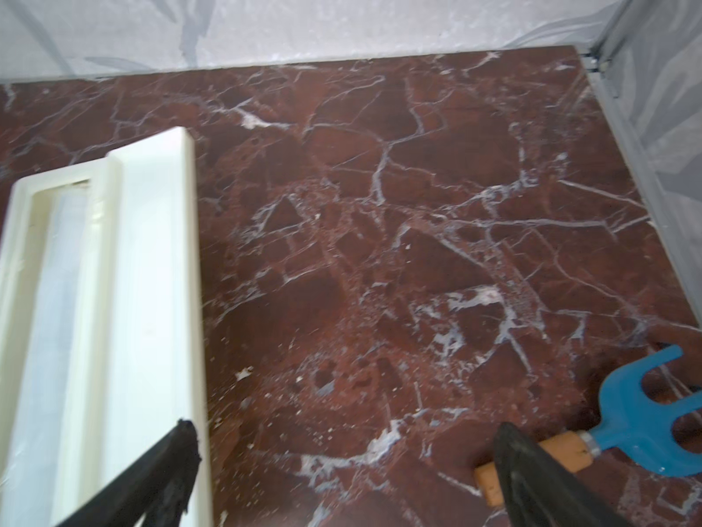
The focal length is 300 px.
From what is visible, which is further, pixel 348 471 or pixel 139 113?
pixel 139 113

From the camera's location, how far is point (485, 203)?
1.069 ft

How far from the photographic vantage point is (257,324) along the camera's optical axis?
0.929 feet

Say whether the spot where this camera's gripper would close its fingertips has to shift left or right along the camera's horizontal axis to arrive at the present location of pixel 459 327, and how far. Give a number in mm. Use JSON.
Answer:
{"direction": "right", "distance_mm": 101}

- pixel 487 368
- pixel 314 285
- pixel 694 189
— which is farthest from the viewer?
pixel 694 189

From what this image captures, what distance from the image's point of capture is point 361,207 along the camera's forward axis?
1.082 feet

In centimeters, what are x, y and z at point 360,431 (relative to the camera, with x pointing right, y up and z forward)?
(0.8, -13.0, 24.6)

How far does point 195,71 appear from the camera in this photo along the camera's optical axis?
43.4 cm

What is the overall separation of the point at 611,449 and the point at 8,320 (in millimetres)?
472

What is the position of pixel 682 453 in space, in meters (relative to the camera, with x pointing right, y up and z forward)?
(0.237, -0.126, 0.216)

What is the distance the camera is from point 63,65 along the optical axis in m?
0.469

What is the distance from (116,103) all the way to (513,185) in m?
0.539

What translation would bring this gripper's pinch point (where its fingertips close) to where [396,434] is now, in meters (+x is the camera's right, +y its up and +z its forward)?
(0.039, -0.081, 0.149)

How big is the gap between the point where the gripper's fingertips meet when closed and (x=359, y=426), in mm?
171

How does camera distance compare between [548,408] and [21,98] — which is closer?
[548,408]

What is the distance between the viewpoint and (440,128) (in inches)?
14.55

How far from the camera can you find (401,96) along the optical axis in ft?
1.292

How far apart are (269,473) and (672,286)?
39.5 cm

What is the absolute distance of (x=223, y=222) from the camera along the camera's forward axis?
329 millimetres

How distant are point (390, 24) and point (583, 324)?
435 millimetres

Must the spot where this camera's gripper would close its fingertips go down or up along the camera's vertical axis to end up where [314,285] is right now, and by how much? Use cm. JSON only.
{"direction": "up", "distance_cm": 3.0}

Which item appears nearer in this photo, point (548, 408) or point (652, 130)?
point (548, 408)

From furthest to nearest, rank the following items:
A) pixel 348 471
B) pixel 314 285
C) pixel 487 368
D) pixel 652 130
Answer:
pixel 652 130
pixel 314 285
pixel 487 368
pixel 348 471

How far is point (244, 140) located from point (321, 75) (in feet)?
0.471

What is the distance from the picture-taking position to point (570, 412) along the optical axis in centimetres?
24.6

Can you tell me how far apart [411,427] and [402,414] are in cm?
1.1

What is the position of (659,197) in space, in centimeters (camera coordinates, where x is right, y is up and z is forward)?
(34.8, 6.9, 34.1)
